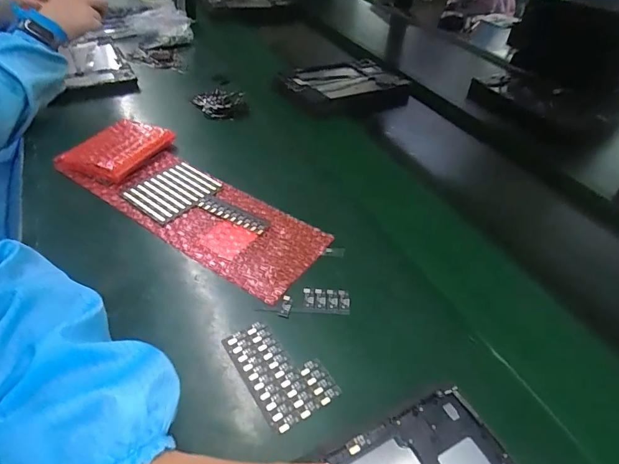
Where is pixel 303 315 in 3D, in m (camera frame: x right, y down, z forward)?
(-0.005, 0.080, 0.385)

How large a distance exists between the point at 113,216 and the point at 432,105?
593 mm

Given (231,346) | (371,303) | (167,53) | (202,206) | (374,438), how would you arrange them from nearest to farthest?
(374,438), (231,346), (371,303), (202,206), (167,53)

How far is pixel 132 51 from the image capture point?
2.811 feet

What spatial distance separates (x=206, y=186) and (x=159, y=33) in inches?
22.08

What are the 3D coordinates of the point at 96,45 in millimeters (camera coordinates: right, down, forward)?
(-430, -378, 814)

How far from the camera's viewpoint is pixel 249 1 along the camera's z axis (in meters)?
1.445

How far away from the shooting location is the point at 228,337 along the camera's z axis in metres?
0.363

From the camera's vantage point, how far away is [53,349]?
0.822 ft

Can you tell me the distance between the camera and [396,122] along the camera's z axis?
27.59 inches

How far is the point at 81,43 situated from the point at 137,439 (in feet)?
2.824

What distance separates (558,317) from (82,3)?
31.88 inches

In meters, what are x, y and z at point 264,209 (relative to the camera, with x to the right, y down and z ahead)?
(-0.055, -0.027, 0.484)

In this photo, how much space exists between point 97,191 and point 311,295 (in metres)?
0.308

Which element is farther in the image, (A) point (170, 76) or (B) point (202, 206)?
(A) point (170, 76)

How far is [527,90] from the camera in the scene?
0.834 metres

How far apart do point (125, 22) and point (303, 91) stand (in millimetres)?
481

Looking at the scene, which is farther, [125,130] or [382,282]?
[125,130]

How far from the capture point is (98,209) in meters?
0.483

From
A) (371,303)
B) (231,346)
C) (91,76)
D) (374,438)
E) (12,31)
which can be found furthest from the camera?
(91,76)

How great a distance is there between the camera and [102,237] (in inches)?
17.60

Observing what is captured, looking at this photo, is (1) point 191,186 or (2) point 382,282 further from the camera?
(1) point 191,186

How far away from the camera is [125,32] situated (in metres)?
0.902
